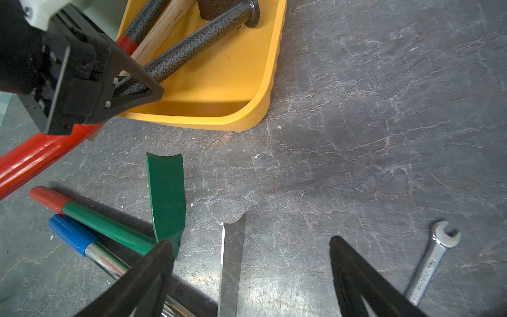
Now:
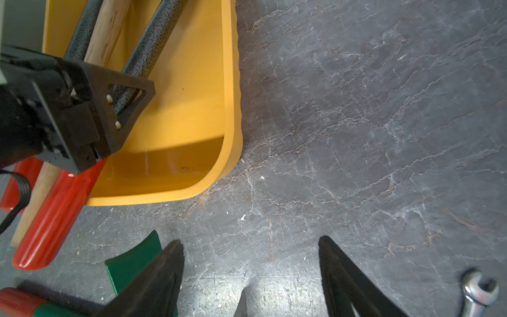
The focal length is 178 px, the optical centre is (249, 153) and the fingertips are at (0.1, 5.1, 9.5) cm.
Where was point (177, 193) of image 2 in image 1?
[207, 119]
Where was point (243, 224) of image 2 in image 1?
[255, 161]
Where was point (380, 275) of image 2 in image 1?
[363, 215]
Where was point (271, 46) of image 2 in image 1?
[307, 26]
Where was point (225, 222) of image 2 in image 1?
[240, 158]
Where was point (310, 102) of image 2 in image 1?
[331, 73]
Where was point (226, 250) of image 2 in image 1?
[237, 180]
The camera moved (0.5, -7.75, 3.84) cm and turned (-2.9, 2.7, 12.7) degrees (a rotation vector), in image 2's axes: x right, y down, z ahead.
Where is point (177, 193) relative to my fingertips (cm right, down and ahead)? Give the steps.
Same point in image 1: (207, 119)
Lens distortion: small, but non-square pixels can throw off triangulation
Depth: about 15.7 cm
Right of the camera: about -6.3 cm
Down from the camera: about 3.3 cm
From the fingertips = (right, down, depth) - fingertips = (-6.3, 3.3, 15.7) - (0.1, 5.1, 9.5) = (-6.4, -1.8, 6.2) cm
Between the fingers? no
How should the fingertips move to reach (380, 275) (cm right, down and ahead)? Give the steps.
Same point in image 1: (363, 215)
Lens distortion: small
With the camera's turn undone = (363, 215) rotated by (2.9, -2.7, -12.7) degrees = (360, 179)
Shift in y = 179 - 275 = -96 px
Pixels from centre = 179 - 153 = 26 px
Depth = (focal length * move down - pixels from centre * move ahead) / shift = (178 * (-7.75) - 26 * 3.84) / (-96) = (-1379.5 - 99.84) / (-96) = -1479.34 / (-96) = 15.4 cm
Right of the camera: about 11.4 cm
Down from the camera: about 9.9 cm
From the fingertips = (right, down, depth) - fingertips = (11.4, 9.9, 15.4) - (0.1, 5.1, 9.5) = (11.3, 4.8, 5.9) cm
Between the fingers? no
